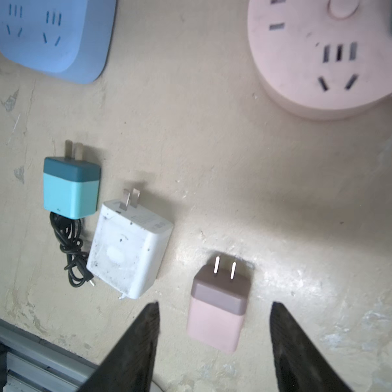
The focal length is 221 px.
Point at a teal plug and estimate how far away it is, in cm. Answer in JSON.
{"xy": [71, 187], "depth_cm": 18.6}
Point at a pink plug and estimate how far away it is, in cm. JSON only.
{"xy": [218, 312], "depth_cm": 15.9}
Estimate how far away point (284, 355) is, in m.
0.076
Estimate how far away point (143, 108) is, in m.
0.189
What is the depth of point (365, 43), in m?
0.113
